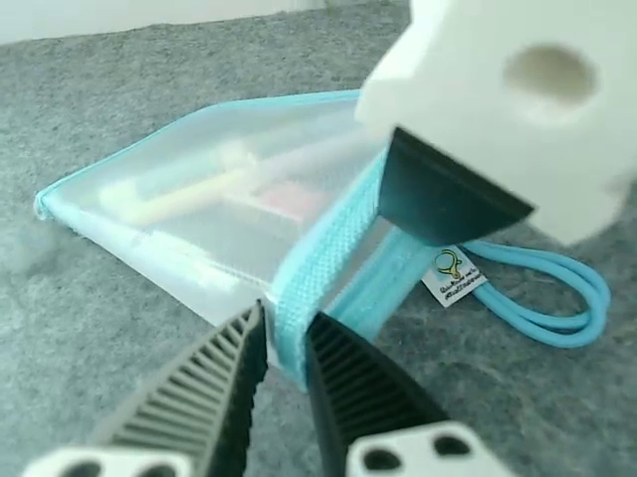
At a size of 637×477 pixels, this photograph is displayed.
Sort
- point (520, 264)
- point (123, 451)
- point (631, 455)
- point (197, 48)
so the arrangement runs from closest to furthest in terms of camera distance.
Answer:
point (123, 451), point (631, 455), point (520, 264), point (197, 48)

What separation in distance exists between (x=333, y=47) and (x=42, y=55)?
10.82 inches

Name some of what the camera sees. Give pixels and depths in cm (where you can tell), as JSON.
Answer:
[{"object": "small tag", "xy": [454, 278], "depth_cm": 21.1}, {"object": "pouch", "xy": [189, 214]}]

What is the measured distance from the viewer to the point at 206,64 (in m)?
0.397

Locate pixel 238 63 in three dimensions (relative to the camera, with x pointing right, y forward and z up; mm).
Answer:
(-69, 393, 155)

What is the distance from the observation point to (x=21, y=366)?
210 mm

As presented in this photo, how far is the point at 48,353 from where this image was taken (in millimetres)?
213

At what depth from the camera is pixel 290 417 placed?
0.187 metres

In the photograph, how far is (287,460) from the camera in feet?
0.580

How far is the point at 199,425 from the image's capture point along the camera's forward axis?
8.4 cm

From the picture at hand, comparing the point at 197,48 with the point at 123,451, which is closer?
the point at 123,451

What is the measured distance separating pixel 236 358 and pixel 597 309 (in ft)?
0.556

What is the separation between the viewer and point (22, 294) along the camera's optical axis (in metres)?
0.236

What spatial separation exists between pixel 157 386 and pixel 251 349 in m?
0.023

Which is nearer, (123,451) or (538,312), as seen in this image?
(123,451)

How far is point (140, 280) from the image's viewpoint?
0.236 m

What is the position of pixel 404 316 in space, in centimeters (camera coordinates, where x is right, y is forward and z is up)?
(4.0, 20.4, -3.5)
